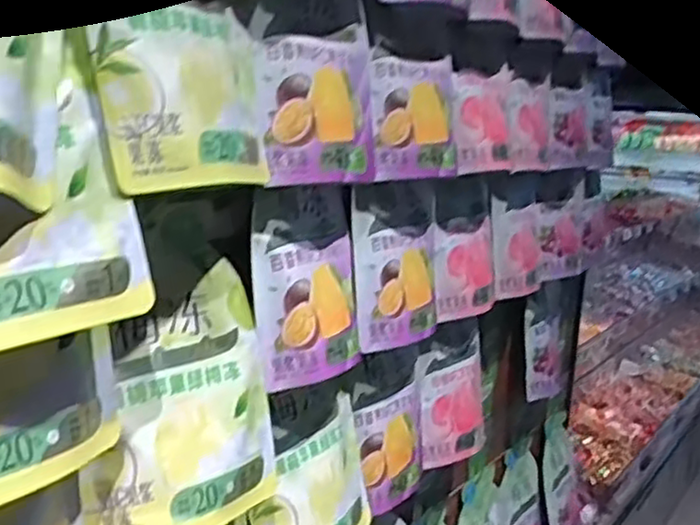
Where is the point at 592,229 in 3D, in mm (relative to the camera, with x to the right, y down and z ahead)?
(365, -49, 1103)

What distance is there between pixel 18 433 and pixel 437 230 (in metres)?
0.45

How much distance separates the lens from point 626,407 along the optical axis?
8.185 ft

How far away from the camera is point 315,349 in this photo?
0.50m

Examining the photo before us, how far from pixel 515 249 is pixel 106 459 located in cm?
56.2

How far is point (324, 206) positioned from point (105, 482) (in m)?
0.25

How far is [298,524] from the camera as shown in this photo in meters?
0.52

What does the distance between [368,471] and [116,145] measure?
380 mm

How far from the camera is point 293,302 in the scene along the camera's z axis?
0.50 metres

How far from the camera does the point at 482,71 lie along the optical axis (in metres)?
0.72

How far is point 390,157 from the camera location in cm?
58.2

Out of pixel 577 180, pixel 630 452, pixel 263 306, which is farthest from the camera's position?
pixel 630 452

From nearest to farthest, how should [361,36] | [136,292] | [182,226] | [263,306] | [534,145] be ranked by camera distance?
1. [136,292]
2. [182,226]
3. [263,306]
4. [361,36]
5. [534,145]

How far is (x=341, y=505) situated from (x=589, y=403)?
2.06 metres

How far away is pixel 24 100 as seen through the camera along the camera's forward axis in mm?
309

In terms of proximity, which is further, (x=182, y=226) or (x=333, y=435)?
(x=333, y=435)

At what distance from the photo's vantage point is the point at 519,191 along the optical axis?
86.8 centimetres

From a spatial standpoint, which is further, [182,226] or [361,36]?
[361,36]

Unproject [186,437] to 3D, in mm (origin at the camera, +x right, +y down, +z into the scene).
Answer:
(-94, 101, 424)

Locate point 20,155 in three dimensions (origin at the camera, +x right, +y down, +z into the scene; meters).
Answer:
(-0.137, -0.045, 0.304)

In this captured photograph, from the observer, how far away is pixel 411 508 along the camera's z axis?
75.8 cm

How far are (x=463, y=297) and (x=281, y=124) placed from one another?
0.31 meters

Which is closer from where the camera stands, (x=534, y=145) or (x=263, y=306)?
(x=263, y=306)
